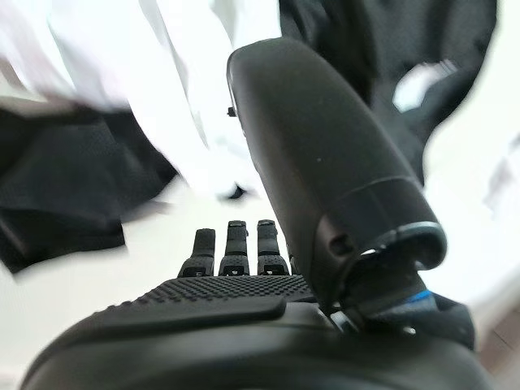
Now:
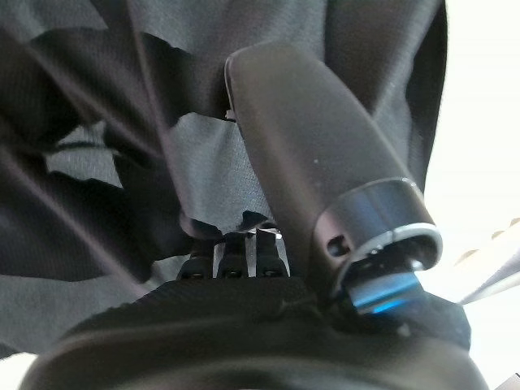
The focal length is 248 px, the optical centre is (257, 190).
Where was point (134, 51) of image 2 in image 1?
out of view
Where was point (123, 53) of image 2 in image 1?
out of view
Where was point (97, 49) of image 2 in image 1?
out of view
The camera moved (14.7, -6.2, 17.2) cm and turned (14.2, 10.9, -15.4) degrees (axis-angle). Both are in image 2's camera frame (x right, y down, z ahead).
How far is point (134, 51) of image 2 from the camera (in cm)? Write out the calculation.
Match in image 1: out of view, so can't triangulate
Depth by eye ≈ 10.0 cm
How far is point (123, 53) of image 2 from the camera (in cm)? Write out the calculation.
Match in image 1: out of view, so can't triangulate
Depth by eye ≈ 10.0 cm
